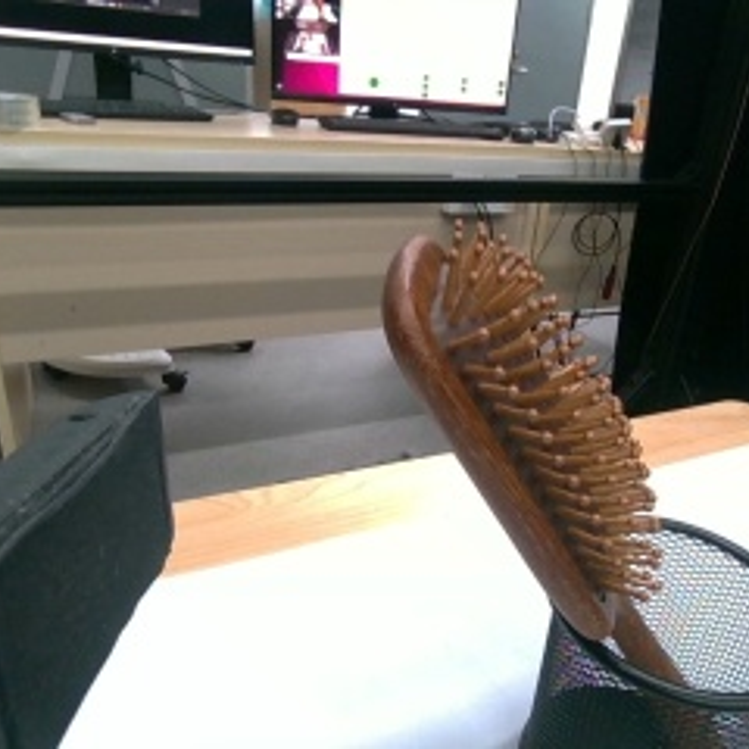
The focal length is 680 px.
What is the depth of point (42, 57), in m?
1.69
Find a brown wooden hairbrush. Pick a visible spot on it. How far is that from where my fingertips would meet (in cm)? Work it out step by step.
Where the fingertips would meet: pixel (475, 413), depth: about 11.2 cm
Brown wooden hairbrush: pixel (482, 344), depth: about 16.9 cm
Forward = object depth - fingertip depth = 16.9 - 11.2 = 5.7 cm
Right of the fingertips: about 0.7 cm
Down from the fingertips: about -1.4 cm
Total distance = sqrt(forward^2 + right^2 + down^2) = sqrt(5.7^2 + 0.7^2 + (-1.4)^2) = 5.9 cm
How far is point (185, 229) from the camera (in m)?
1.28
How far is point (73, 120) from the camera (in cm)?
125.4
